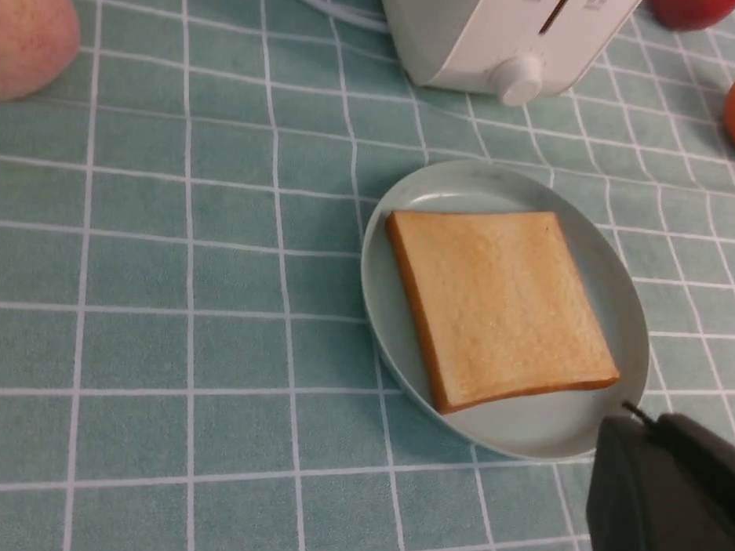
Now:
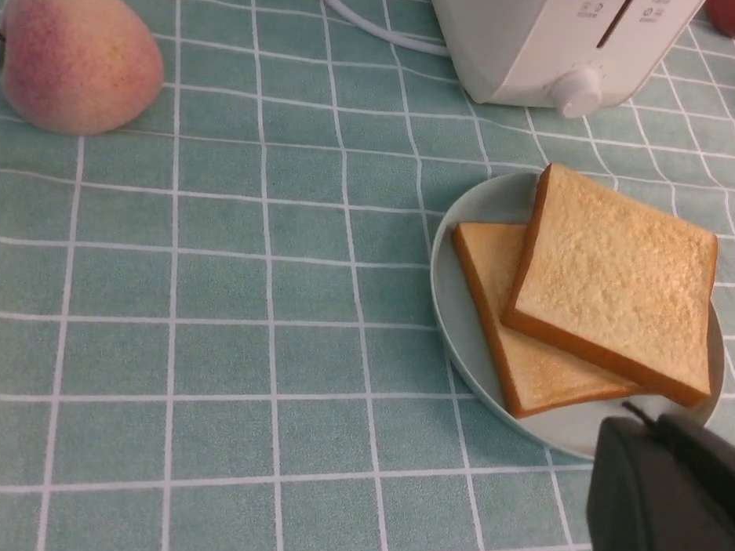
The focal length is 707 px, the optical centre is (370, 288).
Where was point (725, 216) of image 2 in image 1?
[657, 212]
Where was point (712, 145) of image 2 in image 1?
[648, 139]
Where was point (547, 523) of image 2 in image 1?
[469, 522]
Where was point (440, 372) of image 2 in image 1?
[367, 367]
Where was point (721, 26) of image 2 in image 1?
[663, 18]
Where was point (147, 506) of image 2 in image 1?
[48, 509]
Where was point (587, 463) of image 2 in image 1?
[512, 460]
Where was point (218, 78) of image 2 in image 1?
[142, 45]
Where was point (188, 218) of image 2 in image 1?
[103, 196]
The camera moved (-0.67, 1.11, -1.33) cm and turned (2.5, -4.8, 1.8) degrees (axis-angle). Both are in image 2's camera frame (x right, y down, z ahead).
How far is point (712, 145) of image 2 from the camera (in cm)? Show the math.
Match in image 1: (648, 139)
Lens distortion: small
With the camera's turn undone = (648, 139) rotated by (-2.5, 4.8, -1.8) degrees = (712, 156)
Shift in y = 156 − 145 = 11 px
Pixels from centre = 156 − 288 = -132 px
Depth = (focal length × move down − pixels from centre × move ahead) ÷ shift = (707 × 1.11 − (-132) × (-1.33)) ÷ 11 = (784.77 − 175.56) ÷ 11 = 609.21 ÷ 11 = 55.4 cm
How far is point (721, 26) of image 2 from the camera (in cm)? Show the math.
Match in image 1: (663, 18)
Lens distortion: small
With the camera's turn undone = (663, 18) rotated by (-2.5, 4.8, -1.8) degrees = (721, 33)
Shift in y = 33 − 26 = 7 px, too small to triangulate
Estimated depth ≈ 61.0 cm
